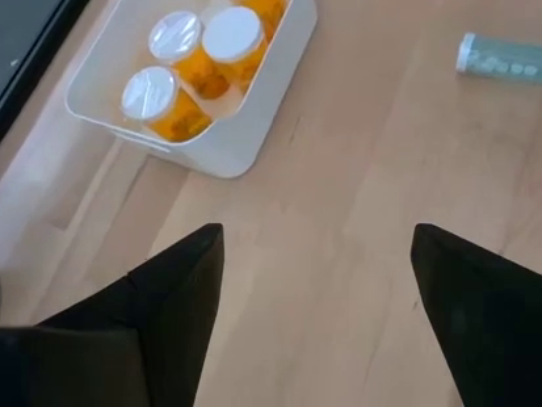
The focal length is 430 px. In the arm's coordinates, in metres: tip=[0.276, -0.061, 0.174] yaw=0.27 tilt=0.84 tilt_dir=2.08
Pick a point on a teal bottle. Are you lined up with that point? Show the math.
Teal bottle: pixel (507, 62)
Going straight down, the gripper lands at: (370, 331)
Gap right in the picture ≈ 0.115 m
Gap up in the picture ≈ 0.171 m
Picture right, in the arm's axes = (cos(yaw), sin(yaw)) = (cos(0.27), sin(0.27)) = (0.964, 0.267)
Picture up, in the arm's axes = (-sin(yaw), cos(yaw)) = (-0.267, 0.964)
Move = gap right × picture right + gap up × picture up = 0.115 × (0.964, 0.267) + 0.171 × (-0.267, 0.964) = (0.065, 0.196) m
Target = tip + move = (0.276, -0.061) + (0.065, 0.196) = (0.341, 0.135) m
Length of the move = √(0.065² + 0.196²) = 0.206 m
Lined up (within 0.02 m)? 0.206 ≥ 0.02, so no
